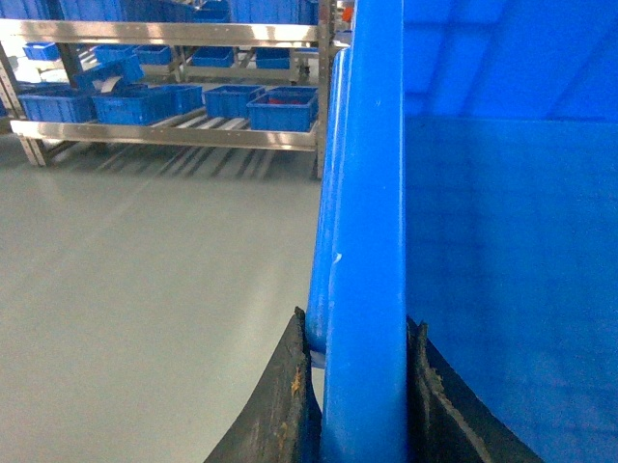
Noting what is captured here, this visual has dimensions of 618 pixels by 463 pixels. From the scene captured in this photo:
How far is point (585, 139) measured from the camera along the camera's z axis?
27.6cm

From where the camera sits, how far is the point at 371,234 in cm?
8.4

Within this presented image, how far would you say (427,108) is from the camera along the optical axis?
281 mm

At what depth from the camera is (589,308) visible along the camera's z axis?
23.8 cm

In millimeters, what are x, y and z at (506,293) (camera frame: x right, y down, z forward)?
(116, 34, 242)

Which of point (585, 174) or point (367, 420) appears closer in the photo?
point (367, 420)

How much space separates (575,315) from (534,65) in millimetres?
156

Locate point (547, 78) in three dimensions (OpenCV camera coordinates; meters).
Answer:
(0.146, -0.103, 0.249)

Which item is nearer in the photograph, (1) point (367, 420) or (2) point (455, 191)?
(1) point (367, 420)

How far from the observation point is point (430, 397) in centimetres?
6.8

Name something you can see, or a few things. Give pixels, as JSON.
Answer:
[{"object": "shelf", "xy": [165, 135]}]

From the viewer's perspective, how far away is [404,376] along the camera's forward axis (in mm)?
76

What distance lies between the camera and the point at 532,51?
23.0 cm

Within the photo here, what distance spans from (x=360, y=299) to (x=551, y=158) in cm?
26.0

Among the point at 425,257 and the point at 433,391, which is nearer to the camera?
the point at 433,391

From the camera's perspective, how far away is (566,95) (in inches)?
10.29

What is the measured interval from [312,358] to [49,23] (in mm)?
2526

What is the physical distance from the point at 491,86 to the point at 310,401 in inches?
10.02
